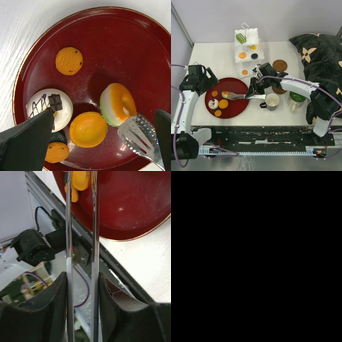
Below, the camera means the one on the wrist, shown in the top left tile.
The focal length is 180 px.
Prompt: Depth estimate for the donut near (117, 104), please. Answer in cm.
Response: 24.7 cm

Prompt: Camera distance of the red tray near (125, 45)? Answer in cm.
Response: 29.1 cm

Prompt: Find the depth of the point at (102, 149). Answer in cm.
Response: 32.7 cm

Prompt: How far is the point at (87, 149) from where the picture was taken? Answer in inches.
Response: 12.6 in

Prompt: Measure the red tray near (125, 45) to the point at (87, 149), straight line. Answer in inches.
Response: 7.8 in

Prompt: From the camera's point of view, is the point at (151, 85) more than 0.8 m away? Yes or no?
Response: no

